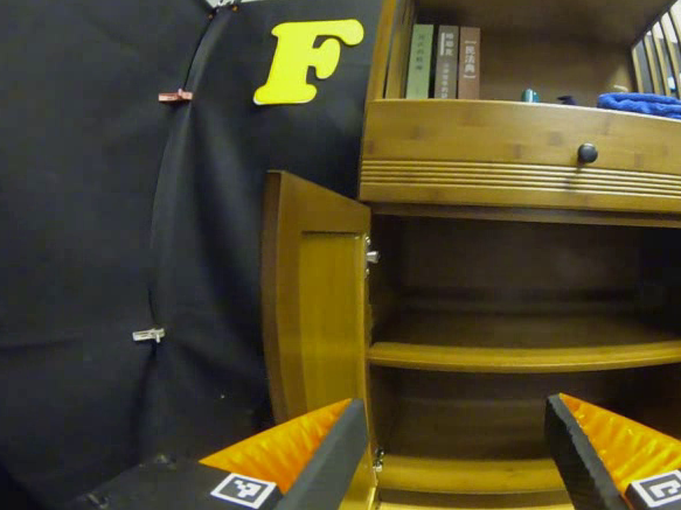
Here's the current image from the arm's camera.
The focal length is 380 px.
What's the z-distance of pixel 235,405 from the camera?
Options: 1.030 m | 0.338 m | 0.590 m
1.030 m

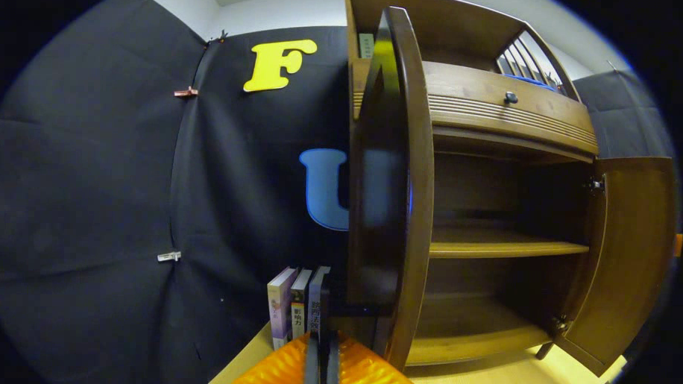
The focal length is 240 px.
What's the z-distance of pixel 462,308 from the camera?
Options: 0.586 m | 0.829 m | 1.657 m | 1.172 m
0.586 m

